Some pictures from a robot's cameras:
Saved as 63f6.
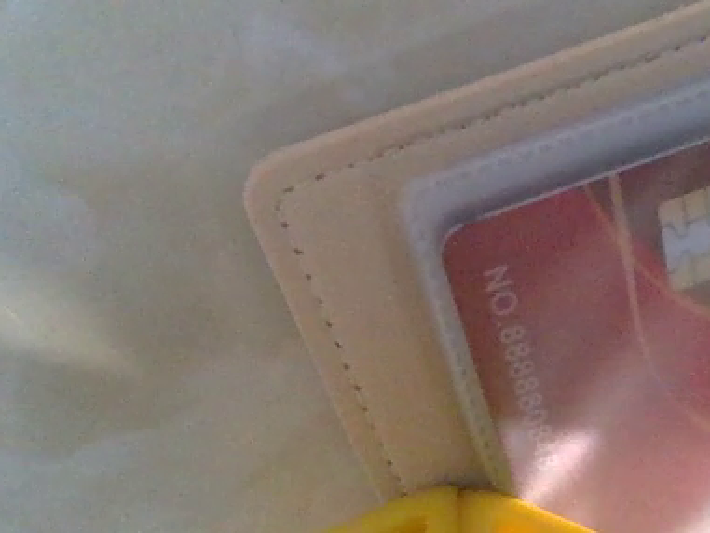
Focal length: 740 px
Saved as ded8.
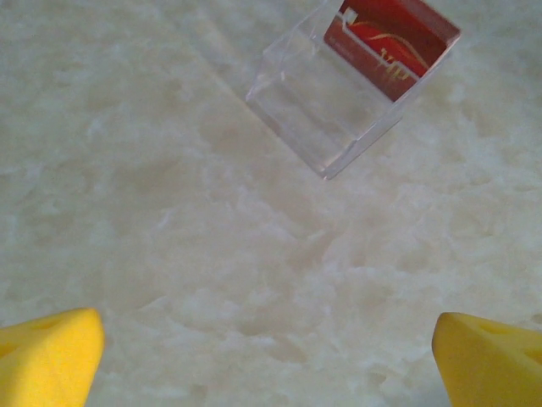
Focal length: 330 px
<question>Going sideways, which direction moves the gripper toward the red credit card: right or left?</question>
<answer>right</answer>
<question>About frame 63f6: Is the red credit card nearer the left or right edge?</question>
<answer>right</answer>
